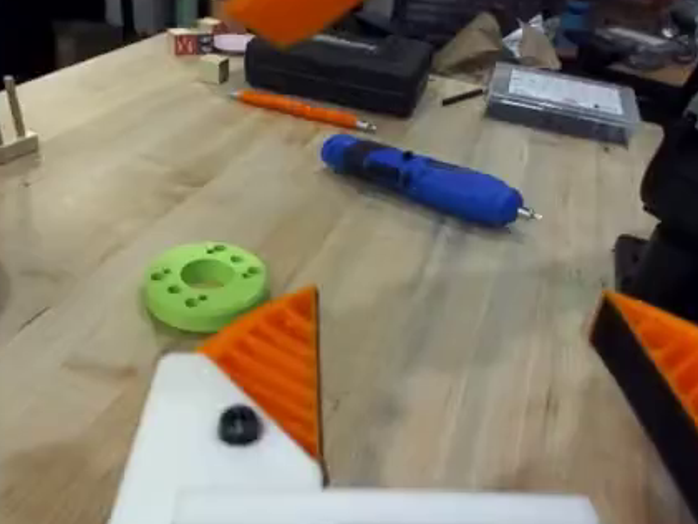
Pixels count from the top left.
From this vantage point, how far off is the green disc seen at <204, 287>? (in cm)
about 43.9 cm
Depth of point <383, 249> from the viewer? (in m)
about 0.522 m
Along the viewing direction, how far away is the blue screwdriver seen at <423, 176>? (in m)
about 0.575 m
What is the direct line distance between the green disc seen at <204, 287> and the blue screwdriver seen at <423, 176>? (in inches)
about 9.6 in
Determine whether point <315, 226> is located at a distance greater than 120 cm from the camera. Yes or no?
no
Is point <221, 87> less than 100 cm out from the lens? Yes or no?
yes
